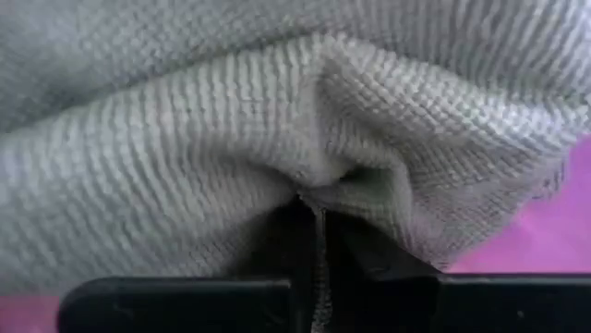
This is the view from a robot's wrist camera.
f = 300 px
Prompt: depth of the spot at (544, 317)
Response: 3.7 centimeters

Prompt: So how much further back is the spot at (331, 209) than the spot at (428, 314), then?
Response: 5.3 centimeters

Prompt: quick q: the spot at (334, 205) farther from cam than the spot at (420, 277)? (Y/N)
Response: Y

